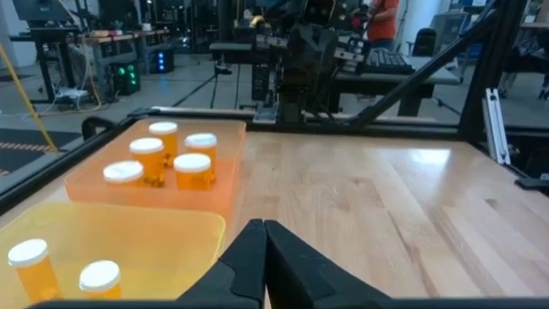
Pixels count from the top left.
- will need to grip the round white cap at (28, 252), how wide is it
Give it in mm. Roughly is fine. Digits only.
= 29
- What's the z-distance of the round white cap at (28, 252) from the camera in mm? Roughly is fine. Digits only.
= 246
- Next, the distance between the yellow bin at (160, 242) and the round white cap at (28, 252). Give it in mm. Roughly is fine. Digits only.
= 110
